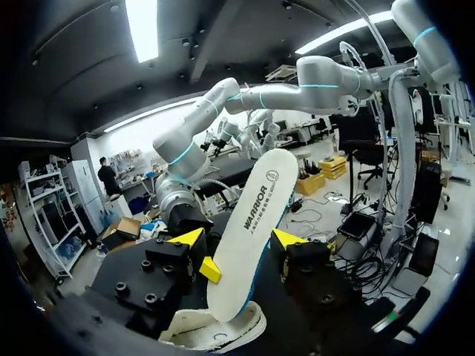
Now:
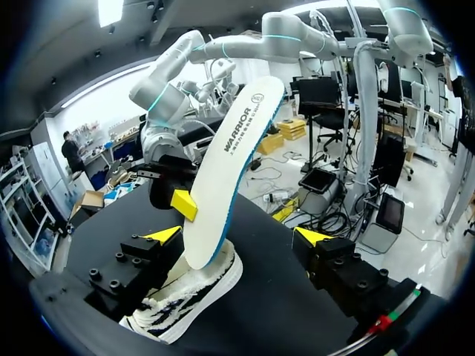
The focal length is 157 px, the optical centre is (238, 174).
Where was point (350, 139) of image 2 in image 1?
[390, 173]
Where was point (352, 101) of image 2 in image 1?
[389, 136]
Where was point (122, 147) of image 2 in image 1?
hidden
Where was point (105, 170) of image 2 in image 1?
[145, 197]
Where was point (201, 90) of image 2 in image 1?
[243, 133]
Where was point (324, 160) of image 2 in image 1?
[364, 203]
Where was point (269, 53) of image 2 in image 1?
[308, 104]
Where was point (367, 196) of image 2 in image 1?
[404, 238]
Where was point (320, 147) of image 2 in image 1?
[361, 185]
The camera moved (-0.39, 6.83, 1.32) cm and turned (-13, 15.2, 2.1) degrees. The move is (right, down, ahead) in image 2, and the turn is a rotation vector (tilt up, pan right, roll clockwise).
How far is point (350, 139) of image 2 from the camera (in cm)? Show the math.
Same point in image 1: (390, 173)
Lens distortion: too large to triangulate
Estimated depth ≈ 203.1 cm
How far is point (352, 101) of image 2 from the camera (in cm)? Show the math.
Same point in image 1: (389, 136)
Lens distortion: too large to triangulate
Estimated depth ≈ 96.1 cm
